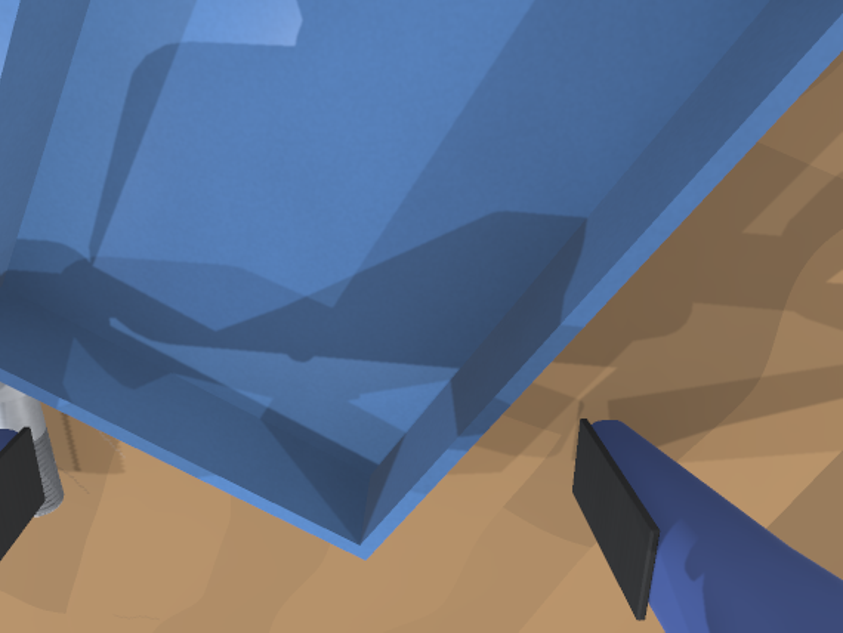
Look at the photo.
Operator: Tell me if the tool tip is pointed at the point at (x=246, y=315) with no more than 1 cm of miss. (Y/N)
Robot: N
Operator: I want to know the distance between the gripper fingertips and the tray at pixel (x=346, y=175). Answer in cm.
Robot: 5 cm
